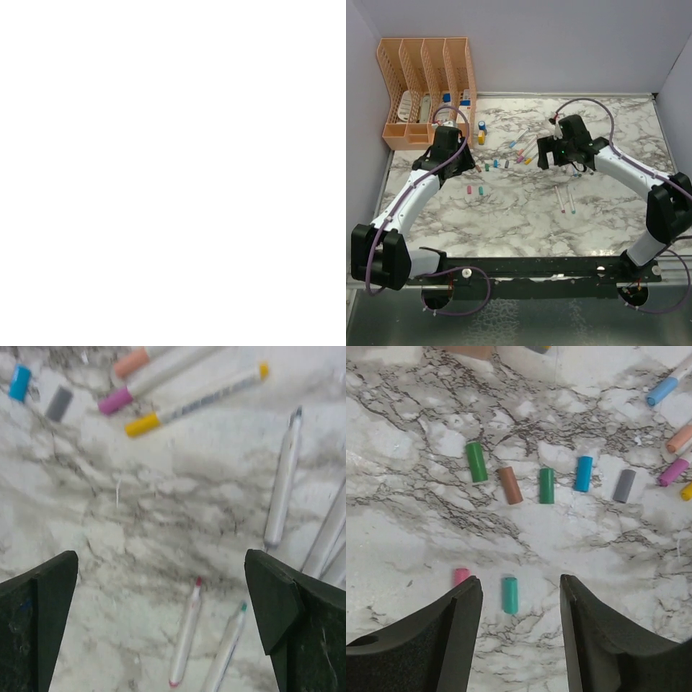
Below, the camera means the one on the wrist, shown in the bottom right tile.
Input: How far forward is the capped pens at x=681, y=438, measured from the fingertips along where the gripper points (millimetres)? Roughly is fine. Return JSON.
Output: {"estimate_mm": 186}
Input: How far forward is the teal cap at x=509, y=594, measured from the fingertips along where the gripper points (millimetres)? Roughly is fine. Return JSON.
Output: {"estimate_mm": 60}
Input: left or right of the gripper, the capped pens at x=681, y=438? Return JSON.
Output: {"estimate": "right"}
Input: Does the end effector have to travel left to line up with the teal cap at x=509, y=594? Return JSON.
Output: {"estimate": true}
